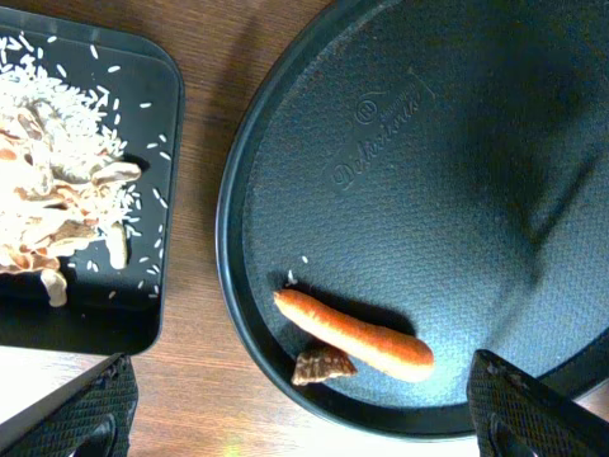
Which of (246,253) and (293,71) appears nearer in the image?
(293,71)

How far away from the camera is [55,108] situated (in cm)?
23.1

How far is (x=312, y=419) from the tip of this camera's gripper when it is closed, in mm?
281

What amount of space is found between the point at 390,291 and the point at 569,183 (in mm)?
148

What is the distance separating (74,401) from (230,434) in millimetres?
307

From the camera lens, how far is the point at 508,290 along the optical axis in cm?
31.6

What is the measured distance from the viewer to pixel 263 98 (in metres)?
0.23

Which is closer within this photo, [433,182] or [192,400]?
[433,182]

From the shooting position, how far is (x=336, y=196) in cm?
27.2

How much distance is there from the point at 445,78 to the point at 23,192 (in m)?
0.26

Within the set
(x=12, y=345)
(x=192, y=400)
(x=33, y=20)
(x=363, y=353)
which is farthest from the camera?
(x=192, y=400)

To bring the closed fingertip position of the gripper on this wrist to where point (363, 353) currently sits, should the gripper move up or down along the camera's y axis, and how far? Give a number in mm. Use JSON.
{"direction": "down", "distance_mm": 56}

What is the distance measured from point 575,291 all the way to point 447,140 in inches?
6.80

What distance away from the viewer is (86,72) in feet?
0.75

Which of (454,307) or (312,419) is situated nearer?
(454,307)

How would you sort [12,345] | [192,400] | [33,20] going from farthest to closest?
[192,400], [12,345], [33,20]

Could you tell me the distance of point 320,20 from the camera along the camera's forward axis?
0.725ft

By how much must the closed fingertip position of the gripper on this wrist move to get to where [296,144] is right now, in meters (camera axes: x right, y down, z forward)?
(-0.005, -0.086, 0.161)

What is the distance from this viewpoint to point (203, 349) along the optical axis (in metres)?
0.31

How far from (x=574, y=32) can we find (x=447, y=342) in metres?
0.23

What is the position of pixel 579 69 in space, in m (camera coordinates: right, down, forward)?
(0.176, -0.102, 0.260)

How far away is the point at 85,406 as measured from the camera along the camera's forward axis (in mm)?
74

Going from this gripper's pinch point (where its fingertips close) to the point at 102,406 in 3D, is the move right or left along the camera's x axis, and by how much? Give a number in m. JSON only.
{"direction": "left", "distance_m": 0.039}

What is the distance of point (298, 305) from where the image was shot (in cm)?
28.7

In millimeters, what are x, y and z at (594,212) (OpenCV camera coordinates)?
(214, -12, 300)

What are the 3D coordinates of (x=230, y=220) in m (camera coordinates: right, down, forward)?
(-0.046, -0.005, 0.259)

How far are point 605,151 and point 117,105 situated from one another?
0.32 m
